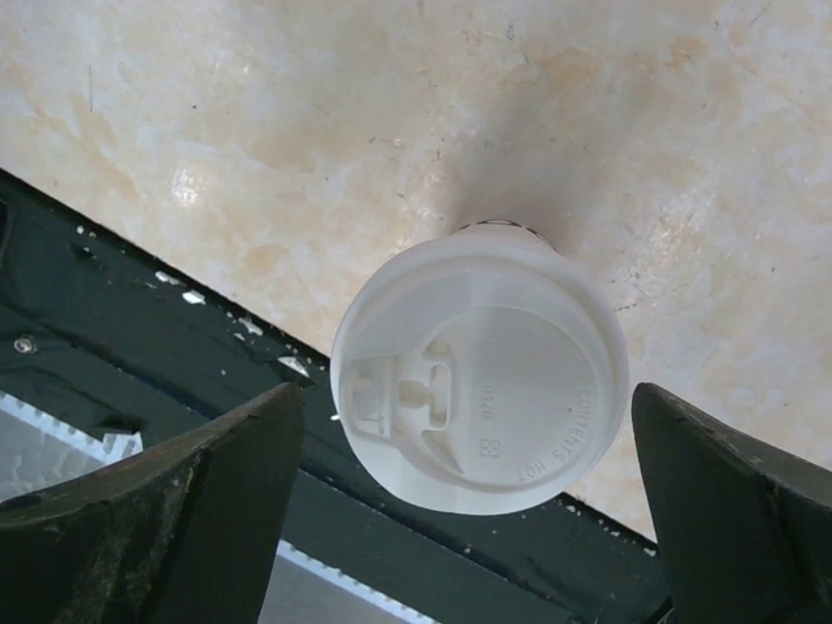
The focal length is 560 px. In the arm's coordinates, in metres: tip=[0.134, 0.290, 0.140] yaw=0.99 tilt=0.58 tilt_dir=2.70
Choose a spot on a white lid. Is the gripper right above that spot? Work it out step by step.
White lid: pixel (480, 358)
Where the gripper would land: (471, 378)
Gap right in the picture ≈ 0.003 m
Gap up in the picture ≈ 0.007 m
Picture right, in the arm's axes = (cos(yaw), sin(yaw)) = (cos(0.99), sin(0.99)) = (0.549, 0.836)
Picture up, in the arm's axes = (-sin(yaw), cos(yaw)) = (-0.836, 0.549)
Move = gap right × picture right + gap up × picture up = 0.003 × (0.549, 0.836) + 0.007 × (-0.836, 0.549) = (-0.004, 0.006) m
New position = tip + move = (0.134, 0.290) + (-0.004, 0.006) = (0.130, 0.296) m
Length of the move = √((-0.004)² + 0.006²) = 0.007 m
Lined up (within 0.02 m)? 0.007 < 0.02, so yes
